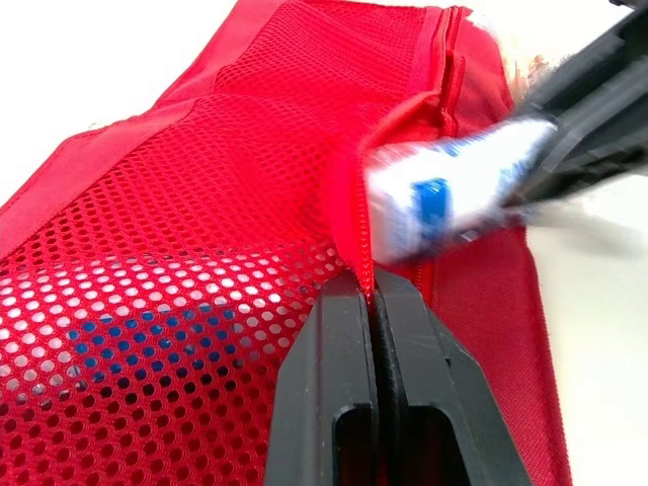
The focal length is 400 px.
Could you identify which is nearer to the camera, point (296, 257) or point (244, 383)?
point (244, 383)

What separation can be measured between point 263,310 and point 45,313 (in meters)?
0.052

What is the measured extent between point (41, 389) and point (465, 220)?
4.59 inches

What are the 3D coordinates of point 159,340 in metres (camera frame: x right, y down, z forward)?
(-0.038, 0.022, 0.091)

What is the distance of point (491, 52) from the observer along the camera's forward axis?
8.70 inches

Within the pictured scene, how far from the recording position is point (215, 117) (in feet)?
0.491

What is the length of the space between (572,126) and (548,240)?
0.140ft

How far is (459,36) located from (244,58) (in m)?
0.122

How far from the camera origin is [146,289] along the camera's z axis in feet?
0.325

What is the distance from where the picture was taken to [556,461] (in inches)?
3.92

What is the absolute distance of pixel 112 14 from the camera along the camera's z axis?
29.1cm

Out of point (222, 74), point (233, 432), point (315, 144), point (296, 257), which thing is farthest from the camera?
point (222, 74)

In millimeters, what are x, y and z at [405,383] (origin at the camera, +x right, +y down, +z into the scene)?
(12, 21, 59)

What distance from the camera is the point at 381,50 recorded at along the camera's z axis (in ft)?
0.661

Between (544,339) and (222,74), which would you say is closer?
(544,339)

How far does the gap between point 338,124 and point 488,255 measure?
73 mm

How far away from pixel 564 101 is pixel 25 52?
30.4 centimetres

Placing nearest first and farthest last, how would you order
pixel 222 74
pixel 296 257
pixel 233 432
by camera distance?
pixel 233 432
pixel 296 257
pixel 222 74

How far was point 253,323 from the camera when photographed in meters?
0.097

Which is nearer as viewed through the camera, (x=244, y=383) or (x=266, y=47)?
(x=244, y=383)

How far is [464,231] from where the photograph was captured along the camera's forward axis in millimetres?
126

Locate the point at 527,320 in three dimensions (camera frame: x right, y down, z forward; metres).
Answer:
(0.062, 0.024, 0.121)

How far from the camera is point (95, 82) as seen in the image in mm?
222
